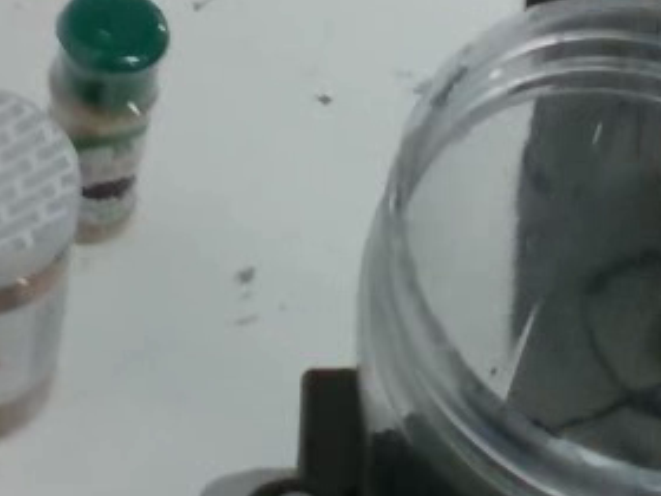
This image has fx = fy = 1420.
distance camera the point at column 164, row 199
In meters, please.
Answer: Roughly 0.562 m.
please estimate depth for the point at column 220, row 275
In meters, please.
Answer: Close to 0.548 m.
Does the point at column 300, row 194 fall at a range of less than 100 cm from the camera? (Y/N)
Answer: Y
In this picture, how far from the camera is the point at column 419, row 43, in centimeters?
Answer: Depth: 63.8 cm.
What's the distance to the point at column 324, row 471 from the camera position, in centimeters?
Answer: The depth is 15.8 cm.
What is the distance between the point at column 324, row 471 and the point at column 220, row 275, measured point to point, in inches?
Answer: They're about 15.4 in apart.
